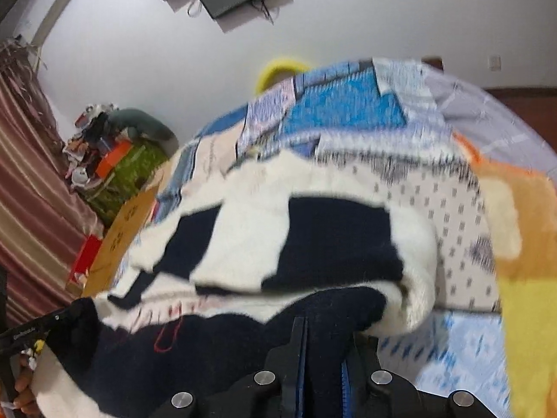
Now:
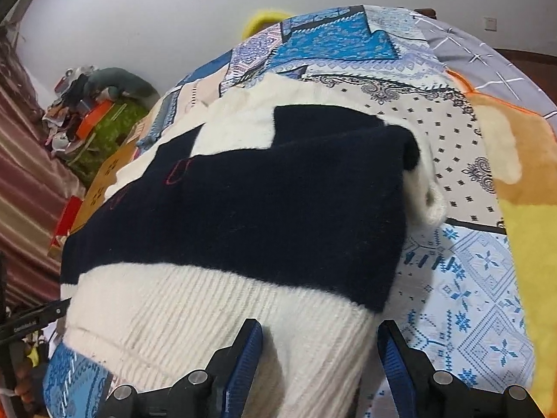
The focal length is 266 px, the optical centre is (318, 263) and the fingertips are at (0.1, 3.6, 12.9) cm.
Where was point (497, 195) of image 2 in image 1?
[497, 275]
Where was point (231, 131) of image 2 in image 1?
[249, 218]
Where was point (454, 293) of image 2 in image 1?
[443, 382]
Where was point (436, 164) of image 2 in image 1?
[439, 248]
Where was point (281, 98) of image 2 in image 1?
[296, 181]
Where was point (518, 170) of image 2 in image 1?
[519, 244]
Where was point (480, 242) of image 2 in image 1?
[475, 328]
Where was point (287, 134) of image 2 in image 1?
[301, 229]
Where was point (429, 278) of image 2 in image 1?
[422, 370]
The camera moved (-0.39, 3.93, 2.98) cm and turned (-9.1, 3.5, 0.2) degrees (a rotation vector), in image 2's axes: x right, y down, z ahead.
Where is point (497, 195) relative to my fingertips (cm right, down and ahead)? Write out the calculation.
Same point in image 1: (497, 275)
Lens distortion: too large to triangulate
Depth: about 20.6 cm
Right of the camera: about 17.2 cm
Down from the camera: about -6.4 cm
Offset = (right, down, depth) - fingertips = (17.2, -6.4, 20.6) - (0.1, 3.6, 12.9) = (17.1, -10.0, 7.7) cm
Between the fingers? no
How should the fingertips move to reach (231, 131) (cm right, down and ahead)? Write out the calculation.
Same point in image 1: (249, 218)
Lens distortion: too large to triangulate
Depth: about 22.9 cm
Right of the camera: about -8.6 cm
Down from the camera: about -12.9 cm
Offset = (right, down, depth) - fingertips = (-8.6, -12.9, 22.9) - (0.1, 3.6, 12.9) = (-8.7, -16.5, 10.0) cm
Between the fingers? no
